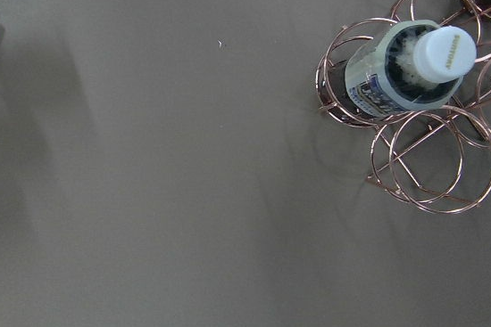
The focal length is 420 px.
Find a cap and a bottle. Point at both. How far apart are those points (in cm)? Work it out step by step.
Cap: at (445, 52), depth ≈ 23.5 cm
Bottle: at (412, 67), depth ≈ 25.8 cm
Difference across the image ≈ 1.1 cm
Depth difference = 25.8 − 23.5 = 2.3 cm
Total distance = √(difference across the image² + depth difference²) = √(1.1² + 2.3²) = 2.5 cm
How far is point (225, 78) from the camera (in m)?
0.450
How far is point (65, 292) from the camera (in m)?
0.439
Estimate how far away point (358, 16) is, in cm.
45.3
